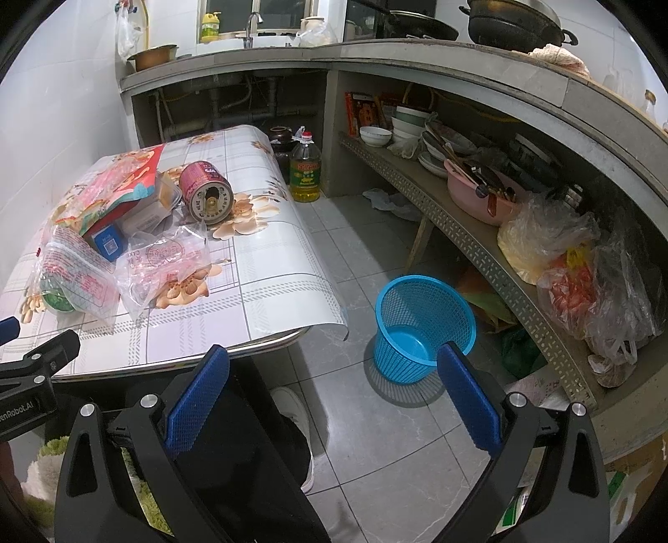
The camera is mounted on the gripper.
Which one is more in the foreground, point (x=302, y=93) or point (x=191, y=281)? Format: JSON
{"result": "point (x=191, y=281)"}
How far does point (x=276, y=171) lie from the point of view of this shot (mm)? Format: JSON
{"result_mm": 480}
Give the 3D distance separating point (x=276, y=171) and point (x=431, y=397). Give it in mm. Format: JSON
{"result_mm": 686}
Which one's further back, point (x=431, y=397) or point (x=184, y=157)? Format: JSON
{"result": "point (x=431, y=397)"}
Point (x=227, y=224) further away than point (x=407, y=128)? Format: JSON
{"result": false}
